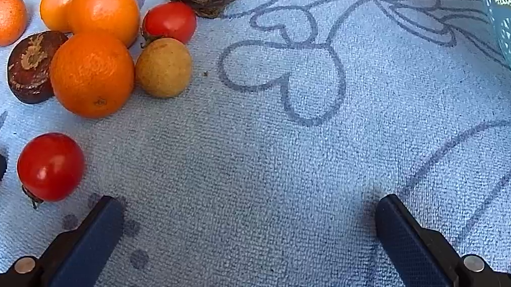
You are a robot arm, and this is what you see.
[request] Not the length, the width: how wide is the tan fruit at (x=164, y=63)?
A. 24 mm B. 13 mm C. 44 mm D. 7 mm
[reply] A. 24 mm
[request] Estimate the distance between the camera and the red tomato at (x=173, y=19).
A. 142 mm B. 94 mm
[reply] A. 142 mm
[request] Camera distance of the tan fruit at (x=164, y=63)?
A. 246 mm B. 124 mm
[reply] B. 124 mm
